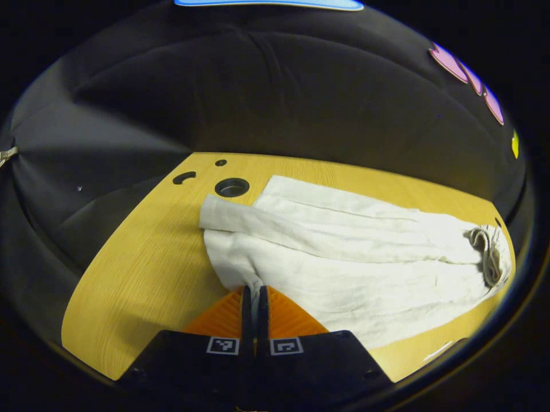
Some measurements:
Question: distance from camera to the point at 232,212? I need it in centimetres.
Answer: Approx. 19.3 centimetres

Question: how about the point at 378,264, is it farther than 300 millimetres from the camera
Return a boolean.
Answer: False

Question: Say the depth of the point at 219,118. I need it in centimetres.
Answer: Approx. 26.6 centimetres

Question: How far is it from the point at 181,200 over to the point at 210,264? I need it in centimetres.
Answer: Approx. 13.1 centimetres

